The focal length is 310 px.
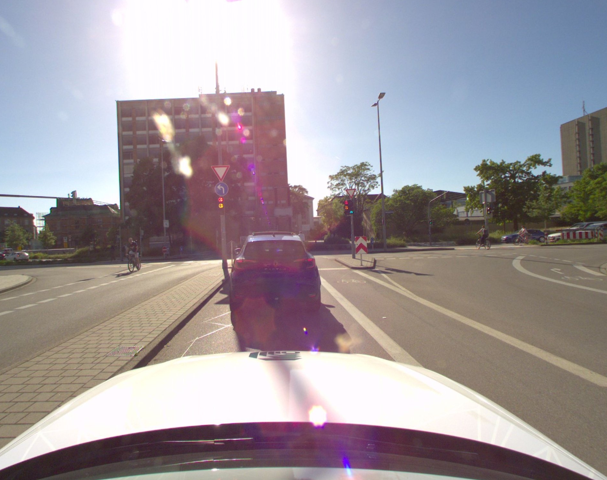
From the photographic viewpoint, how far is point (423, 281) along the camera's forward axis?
1003cm

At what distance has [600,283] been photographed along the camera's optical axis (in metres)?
9.40

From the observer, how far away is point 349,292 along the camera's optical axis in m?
8.25

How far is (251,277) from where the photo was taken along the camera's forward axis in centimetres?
572

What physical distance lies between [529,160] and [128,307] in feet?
190

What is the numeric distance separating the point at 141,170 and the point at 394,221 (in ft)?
131

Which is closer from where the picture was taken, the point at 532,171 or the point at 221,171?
the point at 221,171

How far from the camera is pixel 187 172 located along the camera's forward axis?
162ft

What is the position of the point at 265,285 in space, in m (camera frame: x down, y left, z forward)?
(0.83, 0.74, 5.77)

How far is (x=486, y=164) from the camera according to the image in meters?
48.5

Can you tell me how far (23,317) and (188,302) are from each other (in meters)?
3.51

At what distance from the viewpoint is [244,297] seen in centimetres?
565

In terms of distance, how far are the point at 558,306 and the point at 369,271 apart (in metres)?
6.46

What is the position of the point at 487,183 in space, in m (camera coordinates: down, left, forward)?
(-8.41, -26.94, 49.83)

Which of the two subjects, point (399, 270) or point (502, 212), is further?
point (502, 212)

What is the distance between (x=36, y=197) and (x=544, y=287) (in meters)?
29.5

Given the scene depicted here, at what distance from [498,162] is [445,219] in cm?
1267

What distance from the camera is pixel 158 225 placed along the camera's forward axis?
49751 millimetres

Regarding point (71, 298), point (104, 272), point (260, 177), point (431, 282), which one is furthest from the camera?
point (260, 177)

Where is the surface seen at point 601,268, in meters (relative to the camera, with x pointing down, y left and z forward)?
(0.96, -10.34, 12.27)

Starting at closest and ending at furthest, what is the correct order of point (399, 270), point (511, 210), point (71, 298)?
point (71, 298)
point (399, 270)
point (511, 210)

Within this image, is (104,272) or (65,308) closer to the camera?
(65,308)

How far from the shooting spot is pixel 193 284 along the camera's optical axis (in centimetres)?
907
